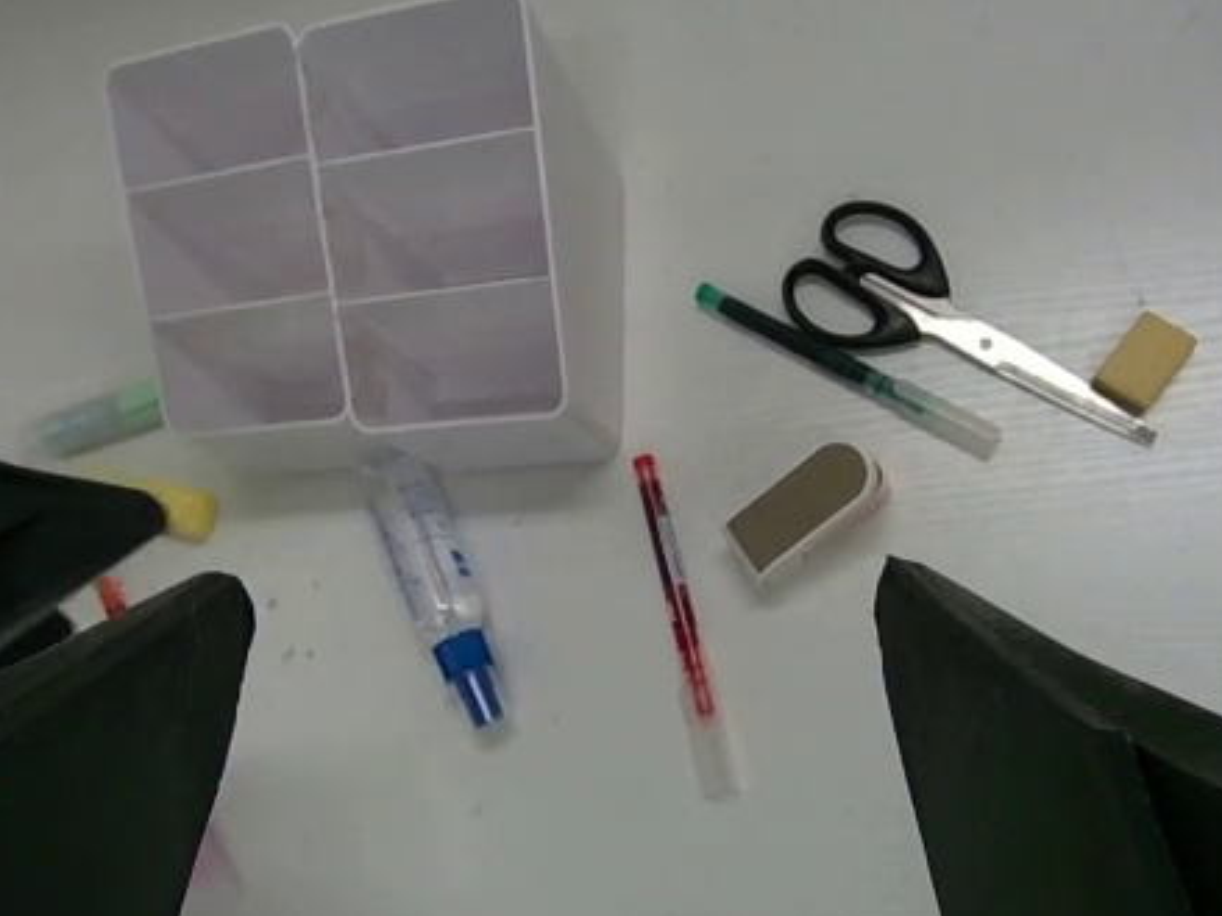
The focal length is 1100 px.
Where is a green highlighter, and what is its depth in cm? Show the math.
Pixel: (931, 413)
Opposite edges: (697, 296), (996, 446)
Apparent span = √((996 − 697)² + (446 − 296)²) = 335 px
Physical span ≈ 14.0 cm
Distance from the camera = focal length × physical span / apparent span = 1100 × 14.0 / 335 = 46.0 cm
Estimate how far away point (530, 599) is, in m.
0.477
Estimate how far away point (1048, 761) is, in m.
0.094
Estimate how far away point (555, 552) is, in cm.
47.9
